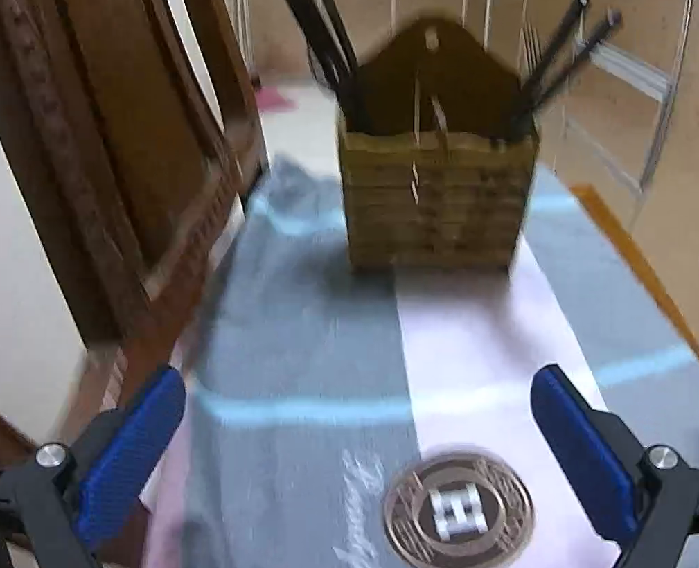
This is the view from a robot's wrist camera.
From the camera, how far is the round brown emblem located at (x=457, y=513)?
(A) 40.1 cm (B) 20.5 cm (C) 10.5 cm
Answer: (B) 20.5 cm
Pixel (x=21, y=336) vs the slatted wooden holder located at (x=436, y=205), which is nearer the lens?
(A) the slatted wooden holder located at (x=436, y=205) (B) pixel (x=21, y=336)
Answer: (A) the slatted wooden holder located at (x=436, y=205)
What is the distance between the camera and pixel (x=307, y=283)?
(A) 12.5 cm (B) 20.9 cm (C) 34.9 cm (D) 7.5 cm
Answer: (C) 34.9 cm
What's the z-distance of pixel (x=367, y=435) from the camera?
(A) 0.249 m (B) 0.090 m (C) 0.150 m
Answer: (A) 0.249 m
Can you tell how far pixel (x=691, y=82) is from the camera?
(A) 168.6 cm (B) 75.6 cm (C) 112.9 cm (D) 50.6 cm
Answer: (D) 50.6 cm
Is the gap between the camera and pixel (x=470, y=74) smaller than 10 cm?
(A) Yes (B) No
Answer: (B) No
